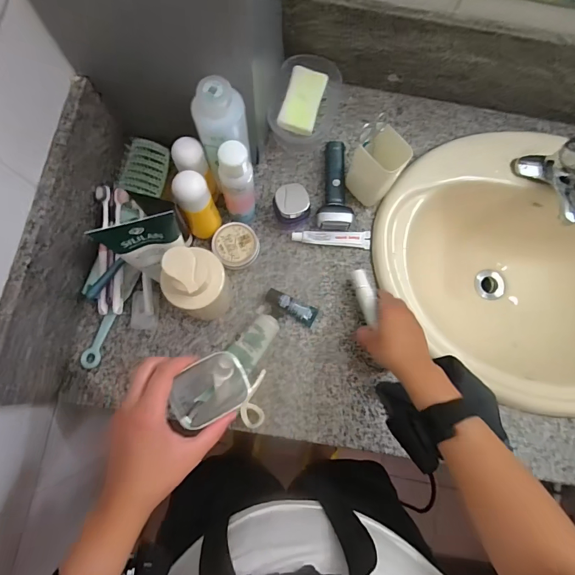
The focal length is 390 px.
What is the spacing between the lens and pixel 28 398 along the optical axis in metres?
0.489

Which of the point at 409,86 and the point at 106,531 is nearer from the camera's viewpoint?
the point at 106,531

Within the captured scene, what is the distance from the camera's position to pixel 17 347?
0.451 metres

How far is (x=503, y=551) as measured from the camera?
0.345 m

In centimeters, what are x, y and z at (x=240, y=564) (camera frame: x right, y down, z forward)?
(-4.1, 23.9, 33.9)

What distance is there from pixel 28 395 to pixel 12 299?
13.2 centimetres

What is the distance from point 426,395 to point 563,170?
1.431 feet

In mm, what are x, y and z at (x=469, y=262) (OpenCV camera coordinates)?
(354, -48, 762)

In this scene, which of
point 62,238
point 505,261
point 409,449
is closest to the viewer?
point 409,449

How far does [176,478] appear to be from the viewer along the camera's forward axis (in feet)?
1.136

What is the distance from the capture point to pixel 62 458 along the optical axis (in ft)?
2.011

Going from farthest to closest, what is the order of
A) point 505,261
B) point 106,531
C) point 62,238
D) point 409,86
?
point 505,261 > point 409,86 > point 62,238 > point 106,531

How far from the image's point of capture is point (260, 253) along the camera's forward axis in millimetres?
616

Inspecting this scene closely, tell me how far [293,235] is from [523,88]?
438mm

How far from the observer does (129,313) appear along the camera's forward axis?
1.912 ft

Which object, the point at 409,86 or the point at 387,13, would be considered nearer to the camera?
the point at 387,13

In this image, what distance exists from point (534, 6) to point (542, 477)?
0.635 metres

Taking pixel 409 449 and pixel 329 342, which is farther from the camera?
pixel 329 342

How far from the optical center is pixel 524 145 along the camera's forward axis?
64.9 centimetres

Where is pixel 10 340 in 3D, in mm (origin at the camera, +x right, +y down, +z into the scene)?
(-309, 60, 438)

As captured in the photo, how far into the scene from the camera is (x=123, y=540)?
322 mm

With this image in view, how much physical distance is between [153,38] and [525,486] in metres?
0.682

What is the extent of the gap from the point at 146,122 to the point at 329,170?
0.969 ft
